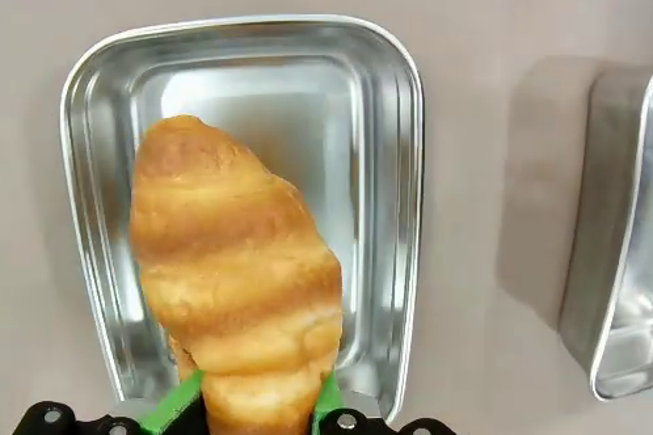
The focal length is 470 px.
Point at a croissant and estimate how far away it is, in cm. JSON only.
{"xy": [240, 274], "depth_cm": 10.9}
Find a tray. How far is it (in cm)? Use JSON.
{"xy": [622, 311], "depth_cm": 24.4}
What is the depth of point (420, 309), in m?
0.244
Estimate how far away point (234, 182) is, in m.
0.109
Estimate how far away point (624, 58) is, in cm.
19.3
